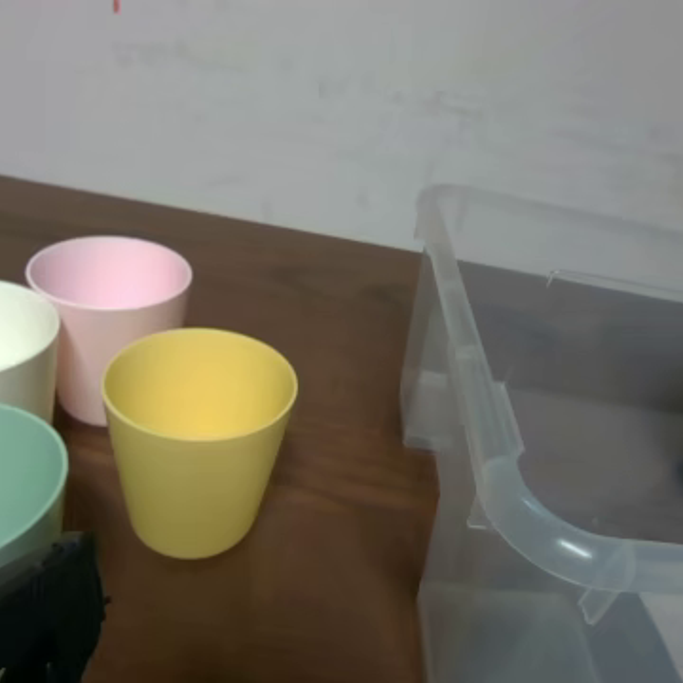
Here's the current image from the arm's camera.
Prompt: How big is the yellow cup located at (200, 387) along its longest side?
Response: 3.9 inches.

Prompt: How far back from the lens is the yellow cup located at (200, 387)?
Response: 11.5 inches.

Prompt: How wide is the yellow cup located at (200, 387), so I know how far to open the claw?
Response: 2.8 inches.

